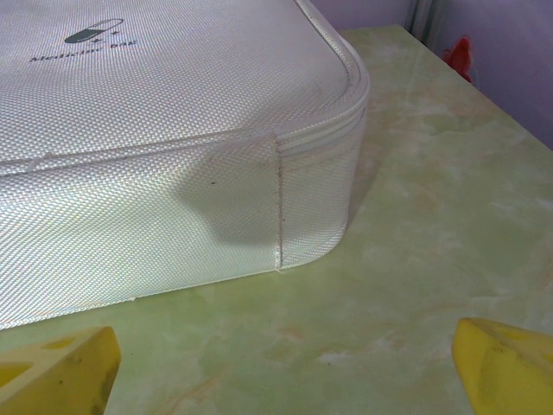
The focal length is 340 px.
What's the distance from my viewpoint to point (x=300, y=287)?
18.0 cm
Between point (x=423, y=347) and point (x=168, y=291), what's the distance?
13.1 cm
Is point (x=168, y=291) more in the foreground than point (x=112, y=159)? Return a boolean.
false
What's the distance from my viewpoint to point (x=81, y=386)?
7.8 cm
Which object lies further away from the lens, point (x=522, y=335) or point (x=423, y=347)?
point (x=423, y=347)
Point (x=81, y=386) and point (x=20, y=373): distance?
1.3 cm
